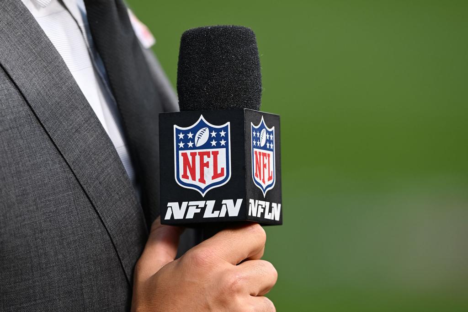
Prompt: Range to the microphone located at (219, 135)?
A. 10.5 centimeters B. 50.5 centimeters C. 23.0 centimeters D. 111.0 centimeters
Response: B

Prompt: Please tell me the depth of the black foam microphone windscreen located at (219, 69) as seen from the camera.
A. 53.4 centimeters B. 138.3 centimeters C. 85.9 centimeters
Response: A

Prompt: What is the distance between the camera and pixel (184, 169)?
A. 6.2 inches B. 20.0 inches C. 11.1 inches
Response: B

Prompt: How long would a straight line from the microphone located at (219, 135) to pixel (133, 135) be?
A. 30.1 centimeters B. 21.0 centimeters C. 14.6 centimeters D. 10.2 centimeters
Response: C

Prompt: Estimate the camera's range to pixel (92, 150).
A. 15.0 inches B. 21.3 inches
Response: B

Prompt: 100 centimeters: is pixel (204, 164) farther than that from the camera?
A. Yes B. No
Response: B

